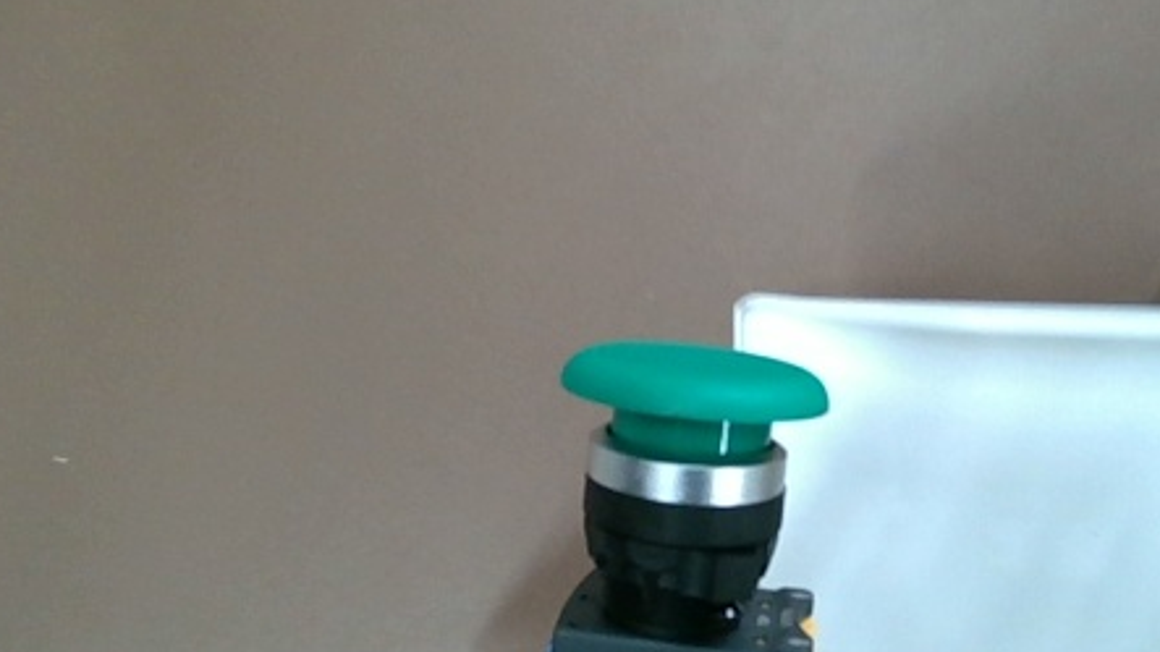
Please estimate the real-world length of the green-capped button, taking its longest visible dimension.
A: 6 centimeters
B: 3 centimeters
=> B
